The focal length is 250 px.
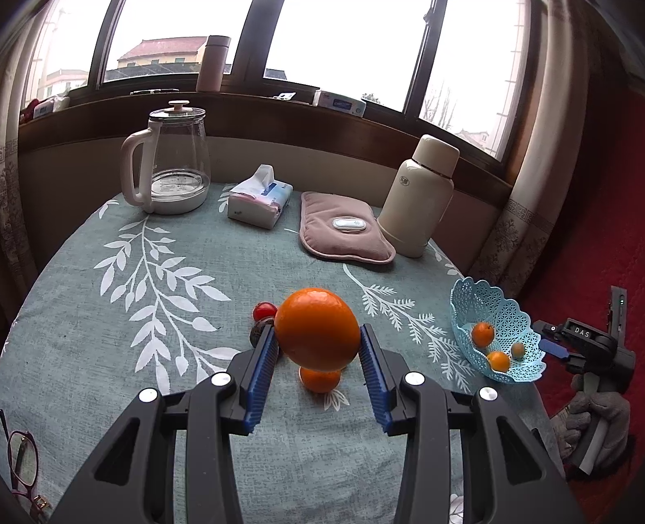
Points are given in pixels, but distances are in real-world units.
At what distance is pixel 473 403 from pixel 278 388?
0.20m

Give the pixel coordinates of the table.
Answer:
(95, 324)

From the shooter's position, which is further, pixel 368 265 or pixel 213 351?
pixel 368 265

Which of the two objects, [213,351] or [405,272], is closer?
[213,351]

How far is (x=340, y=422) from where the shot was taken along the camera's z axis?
0.20 meters

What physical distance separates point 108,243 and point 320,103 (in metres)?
0.55

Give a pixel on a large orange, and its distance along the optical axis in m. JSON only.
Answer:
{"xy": [317, 328], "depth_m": 0.099}

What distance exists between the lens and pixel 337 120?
575 millimetres

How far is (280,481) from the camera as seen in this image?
14.2 centimetres

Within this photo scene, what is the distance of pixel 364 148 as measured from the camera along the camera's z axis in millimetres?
635

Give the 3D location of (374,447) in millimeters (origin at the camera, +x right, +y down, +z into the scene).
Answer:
(50, 174, 187)

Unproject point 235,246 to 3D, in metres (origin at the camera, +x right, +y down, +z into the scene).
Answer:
(-0.131, -0.024, 0.366)

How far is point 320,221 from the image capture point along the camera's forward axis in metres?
0.45

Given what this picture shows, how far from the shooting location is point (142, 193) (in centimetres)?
35.5

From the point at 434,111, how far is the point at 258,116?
1.983 ft

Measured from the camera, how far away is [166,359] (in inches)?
7.92

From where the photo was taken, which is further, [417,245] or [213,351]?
[417,245]

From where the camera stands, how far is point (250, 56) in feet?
1.74

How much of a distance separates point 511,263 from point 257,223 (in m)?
0.98
